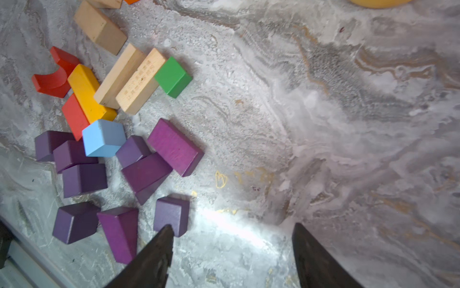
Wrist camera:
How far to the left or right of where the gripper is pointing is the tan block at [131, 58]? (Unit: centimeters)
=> 11.3 centimeters to the left, more or less.
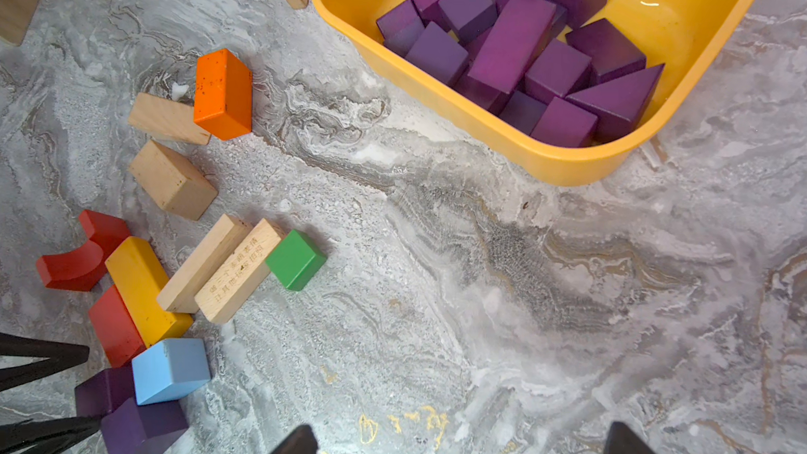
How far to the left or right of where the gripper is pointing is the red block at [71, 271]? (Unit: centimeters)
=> 31.6 centimeters to the left, more or less.
